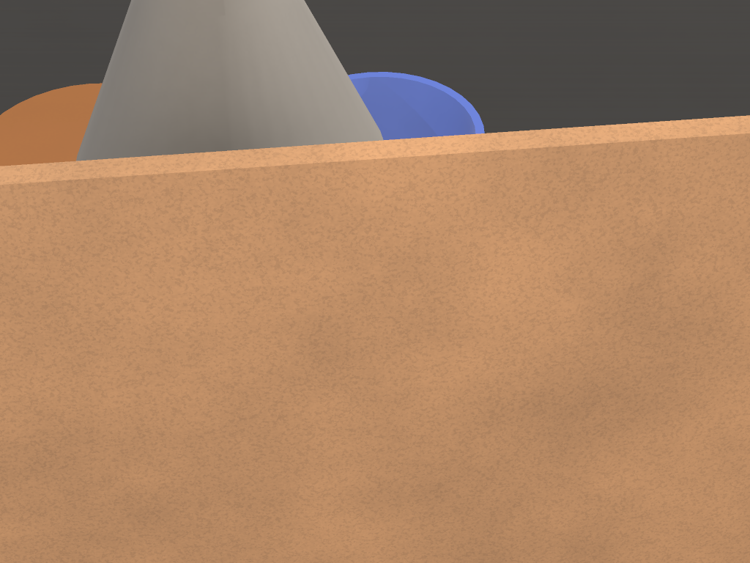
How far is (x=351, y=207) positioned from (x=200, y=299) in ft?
0.136

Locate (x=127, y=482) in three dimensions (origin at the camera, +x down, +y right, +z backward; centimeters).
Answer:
(5.0, -6.2, -34.8)

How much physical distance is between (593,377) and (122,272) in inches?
4.60

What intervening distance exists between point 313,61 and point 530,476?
0.410 feet

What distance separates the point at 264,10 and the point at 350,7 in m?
0.572

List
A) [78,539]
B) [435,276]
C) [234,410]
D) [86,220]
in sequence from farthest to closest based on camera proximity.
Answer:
[78,539] → [234,410] → [435,276] → [86,220]

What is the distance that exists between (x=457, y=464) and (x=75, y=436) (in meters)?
0.096

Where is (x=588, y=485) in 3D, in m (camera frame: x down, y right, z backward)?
(0.054, 0.056, -0.367)

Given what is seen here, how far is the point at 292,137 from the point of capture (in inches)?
12.07

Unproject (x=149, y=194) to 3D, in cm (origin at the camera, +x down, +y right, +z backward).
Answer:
(-1.8, -4.6, -28.5)

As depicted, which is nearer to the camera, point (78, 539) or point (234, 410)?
point (234, 410)

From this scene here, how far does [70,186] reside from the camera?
0.282 m

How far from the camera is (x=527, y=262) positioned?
309 millimetres

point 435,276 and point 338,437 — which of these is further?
point 338,437

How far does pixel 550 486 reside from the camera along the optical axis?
0.366 metres

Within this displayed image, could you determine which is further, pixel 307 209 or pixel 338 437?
pixel 338 437

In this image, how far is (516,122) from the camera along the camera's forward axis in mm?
916

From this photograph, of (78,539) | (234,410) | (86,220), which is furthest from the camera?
(78,539)

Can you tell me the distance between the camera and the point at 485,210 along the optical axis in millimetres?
297

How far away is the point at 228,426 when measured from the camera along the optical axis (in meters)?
0.337

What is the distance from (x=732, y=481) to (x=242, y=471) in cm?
13.1

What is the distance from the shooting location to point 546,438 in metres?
0.352

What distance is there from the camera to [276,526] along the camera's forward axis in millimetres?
366
